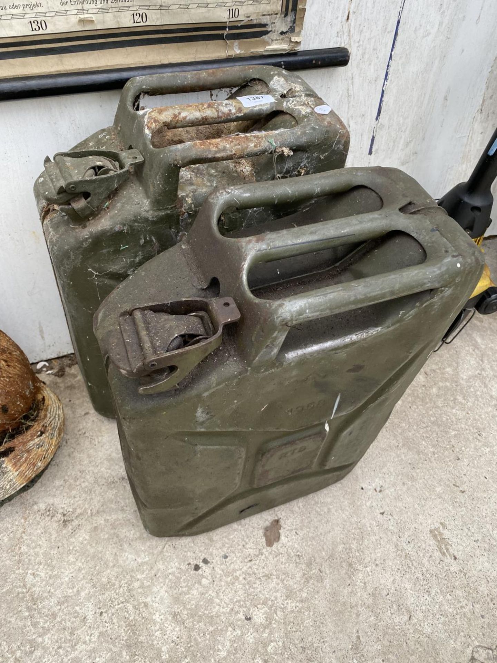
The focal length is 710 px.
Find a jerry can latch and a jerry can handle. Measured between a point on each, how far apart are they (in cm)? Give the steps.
Jerry can latch: at (169, 339), depth: about 63.3 cm
Jerry can handle: at (313, 242), depth: about 67.0 cm
Gap across the image: about 16.0 cm
Depth gap = 67.0 - 63.3 = 3.7 cm
Distance = sqrt(gap across the image^2 + depth gap^2) = sqrt(16.0^2 + 3.7^2) = 16.4 cm
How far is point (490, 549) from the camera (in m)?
0.952
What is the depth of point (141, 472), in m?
0.747
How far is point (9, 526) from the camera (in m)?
0.935
